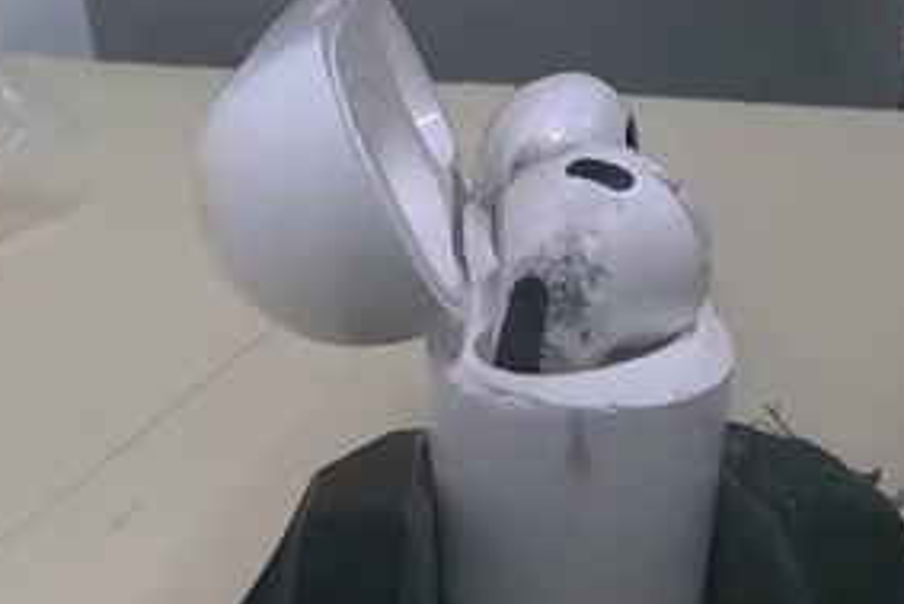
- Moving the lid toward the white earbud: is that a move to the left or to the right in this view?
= right
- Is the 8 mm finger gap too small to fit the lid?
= Yes.
